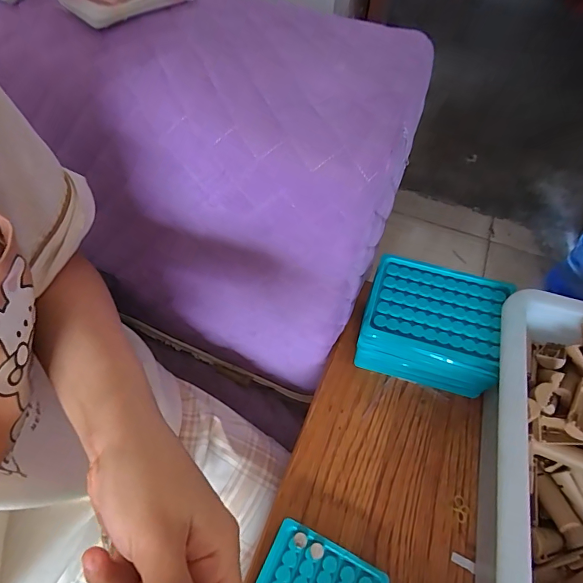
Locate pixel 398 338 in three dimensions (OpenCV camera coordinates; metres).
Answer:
(0.097, 0.043, 0.375)

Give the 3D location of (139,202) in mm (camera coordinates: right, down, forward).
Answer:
(-148, -87, 404)

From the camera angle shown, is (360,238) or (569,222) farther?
(569,222)

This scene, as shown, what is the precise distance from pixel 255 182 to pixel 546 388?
28.2cm

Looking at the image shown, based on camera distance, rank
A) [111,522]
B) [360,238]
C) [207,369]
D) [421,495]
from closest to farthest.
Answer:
[111,522], [360,238], [421,495], [207,369]

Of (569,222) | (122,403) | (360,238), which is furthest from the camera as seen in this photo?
(569,222)

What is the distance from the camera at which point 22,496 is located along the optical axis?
24.5 cm

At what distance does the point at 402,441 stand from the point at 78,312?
316mm

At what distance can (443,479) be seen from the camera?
1.290 ft

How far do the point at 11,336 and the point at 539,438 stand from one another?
1.213ft

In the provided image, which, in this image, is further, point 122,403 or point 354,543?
point 354,543

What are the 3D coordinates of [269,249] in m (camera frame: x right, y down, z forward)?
(-0.020, -0.039, 0.379)

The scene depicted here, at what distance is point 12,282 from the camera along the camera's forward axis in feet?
0.75

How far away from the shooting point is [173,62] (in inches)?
13.85

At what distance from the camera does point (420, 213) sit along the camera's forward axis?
1276 mm

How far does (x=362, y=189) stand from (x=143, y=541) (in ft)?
0.83

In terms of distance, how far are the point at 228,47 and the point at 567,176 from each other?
1.36m

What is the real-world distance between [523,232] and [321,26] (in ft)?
3.62

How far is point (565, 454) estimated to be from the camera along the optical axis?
1.052 feet

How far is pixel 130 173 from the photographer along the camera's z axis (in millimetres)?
392

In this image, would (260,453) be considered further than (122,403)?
Yes

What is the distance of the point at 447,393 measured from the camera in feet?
1.43

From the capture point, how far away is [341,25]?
1.225ft
